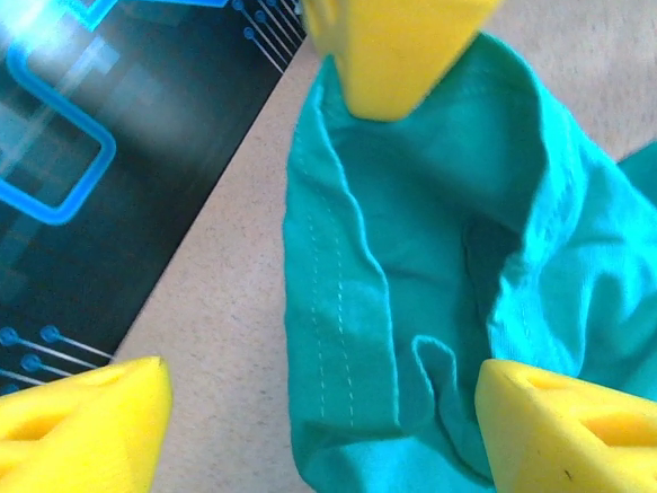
1. What translation, sideways and vertical only, points the jaws at the teal cloth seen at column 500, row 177?
4.6 centimeters to the right and 3.1 centimeters up
2. how much further forward from the gripper tips to the teal cloth
4.1 centimeters
